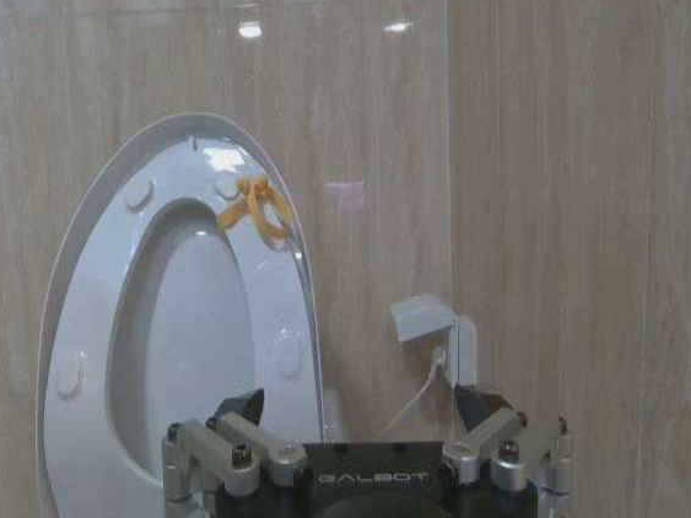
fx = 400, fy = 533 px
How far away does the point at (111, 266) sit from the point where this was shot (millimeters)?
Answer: 562
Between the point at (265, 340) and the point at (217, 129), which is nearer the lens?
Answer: point at (265, 340)
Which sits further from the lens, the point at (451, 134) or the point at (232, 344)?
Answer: point at (451, 134)
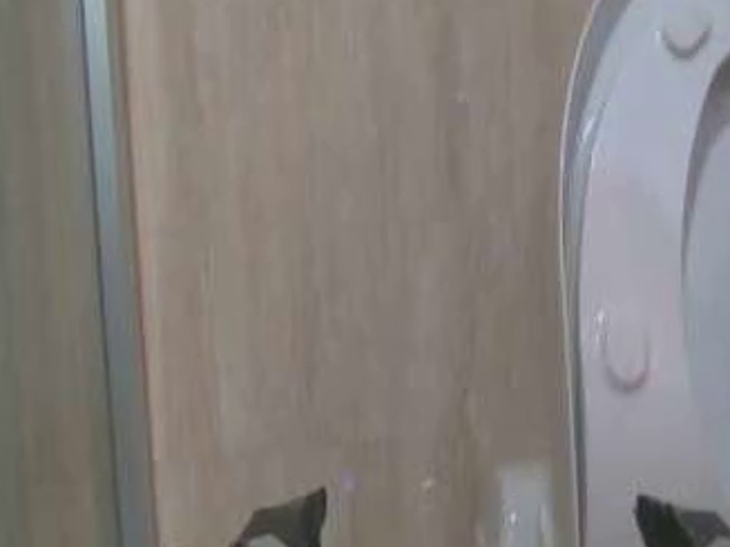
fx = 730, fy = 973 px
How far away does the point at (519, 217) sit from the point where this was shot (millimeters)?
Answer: 846
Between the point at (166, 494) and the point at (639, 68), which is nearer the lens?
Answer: point at (639, 68)
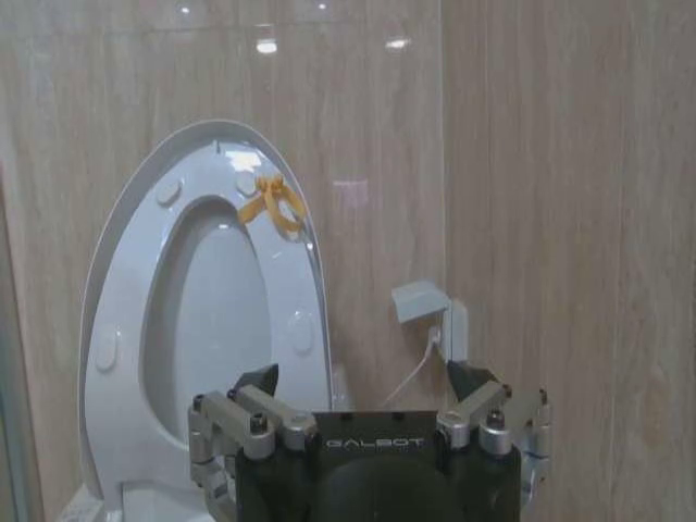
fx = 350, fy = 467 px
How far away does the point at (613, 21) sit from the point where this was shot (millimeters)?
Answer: 354
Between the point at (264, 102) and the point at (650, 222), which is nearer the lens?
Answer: point at (650, 222)
